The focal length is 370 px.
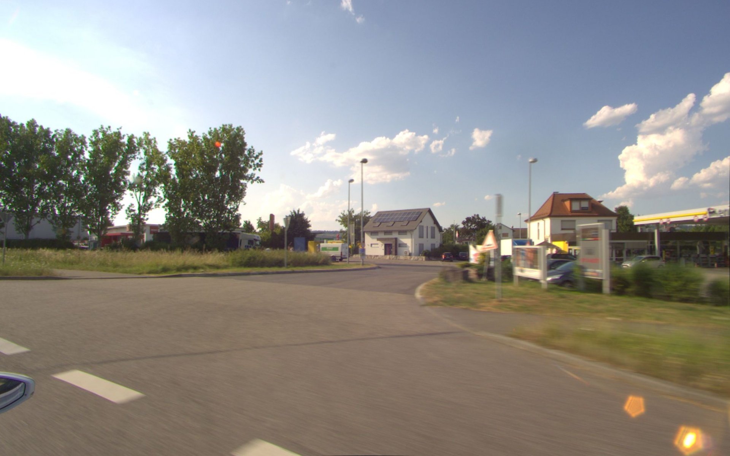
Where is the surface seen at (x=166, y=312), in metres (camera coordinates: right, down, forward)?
(-4.28, 1.61, 8.04)

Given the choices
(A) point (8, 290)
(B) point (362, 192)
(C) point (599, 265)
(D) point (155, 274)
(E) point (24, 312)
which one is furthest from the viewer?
(B) point (362, 192)

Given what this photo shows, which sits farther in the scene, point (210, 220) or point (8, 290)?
point (210, 220)

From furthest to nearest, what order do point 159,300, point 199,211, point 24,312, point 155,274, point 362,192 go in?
point 199,211, point 362,192, point 155,274, point 159,300, point 24,312

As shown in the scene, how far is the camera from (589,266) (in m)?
10.9

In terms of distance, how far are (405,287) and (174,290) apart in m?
7.70

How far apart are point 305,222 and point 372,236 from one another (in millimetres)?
27628

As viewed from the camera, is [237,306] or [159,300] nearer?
[237,306]

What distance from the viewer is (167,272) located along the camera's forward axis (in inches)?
727

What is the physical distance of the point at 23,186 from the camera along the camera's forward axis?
5321 centimetres

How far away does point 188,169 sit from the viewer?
47.7 meters

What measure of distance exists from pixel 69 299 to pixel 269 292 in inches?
199

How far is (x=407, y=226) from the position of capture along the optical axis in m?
70.0

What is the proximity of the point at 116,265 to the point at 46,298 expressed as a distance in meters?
12.3

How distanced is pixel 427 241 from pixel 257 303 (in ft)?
216

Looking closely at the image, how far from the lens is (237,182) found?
52.4 meters

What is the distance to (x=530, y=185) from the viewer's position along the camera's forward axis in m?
28.2

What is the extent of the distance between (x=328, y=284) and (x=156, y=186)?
45.5 m

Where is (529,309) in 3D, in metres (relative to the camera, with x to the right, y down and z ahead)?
(3.62, 1.58, 8.24)

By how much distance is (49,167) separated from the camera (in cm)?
5019

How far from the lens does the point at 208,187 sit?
48.3m

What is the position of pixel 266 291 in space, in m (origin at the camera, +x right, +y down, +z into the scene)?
(-3.09, 1.71, 11.69)

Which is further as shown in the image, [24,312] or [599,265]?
[599,265]
